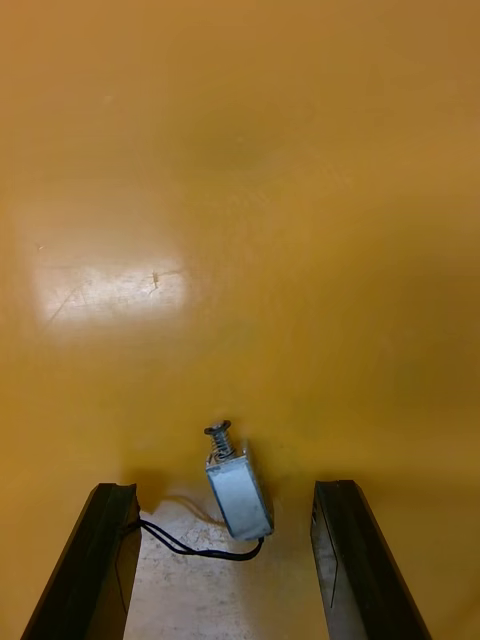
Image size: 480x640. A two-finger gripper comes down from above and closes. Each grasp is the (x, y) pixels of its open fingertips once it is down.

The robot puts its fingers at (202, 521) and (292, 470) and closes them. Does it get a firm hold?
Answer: Yes

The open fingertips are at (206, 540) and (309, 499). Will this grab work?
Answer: Yes

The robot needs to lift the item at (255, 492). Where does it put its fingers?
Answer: [[182, 509], [304, 468]]

